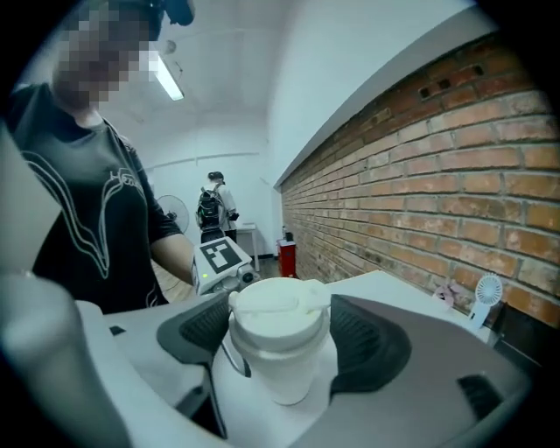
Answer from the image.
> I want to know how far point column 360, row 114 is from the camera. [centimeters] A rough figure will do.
44
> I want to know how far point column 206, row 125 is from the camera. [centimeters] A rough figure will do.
201
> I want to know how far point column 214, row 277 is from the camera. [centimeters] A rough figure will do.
15
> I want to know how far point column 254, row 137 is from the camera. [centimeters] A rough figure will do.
225
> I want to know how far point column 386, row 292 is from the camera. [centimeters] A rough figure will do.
32
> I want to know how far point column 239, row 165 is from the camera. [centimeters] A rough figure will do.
226
